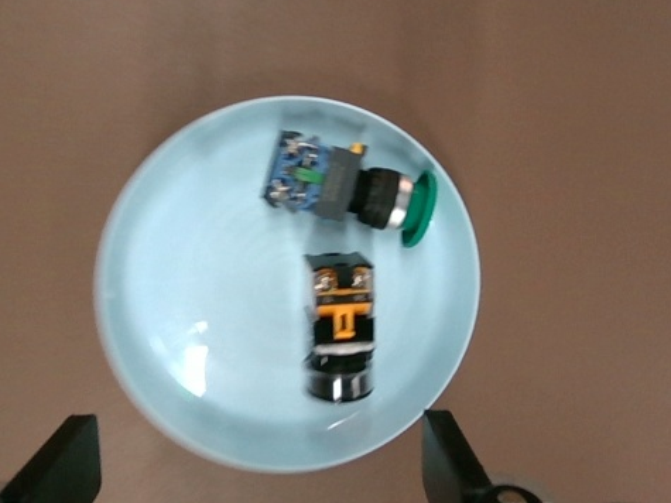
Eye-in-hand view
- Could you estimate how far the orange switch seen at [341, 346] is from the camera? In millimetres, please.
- around 254 millimetres
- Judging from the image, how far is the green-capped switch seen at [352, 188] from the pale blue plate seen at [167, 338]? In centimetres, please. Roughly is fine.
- around 12 centimetres
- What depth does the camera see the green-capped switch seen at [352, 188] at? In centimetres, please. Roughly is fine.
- around 25 centimetres
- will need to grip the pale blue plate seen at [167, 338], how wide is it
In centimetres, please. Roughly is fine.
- around 18 centimetres
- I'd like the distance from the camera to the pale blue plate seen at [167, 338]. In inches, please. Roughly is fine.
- around 11 inches
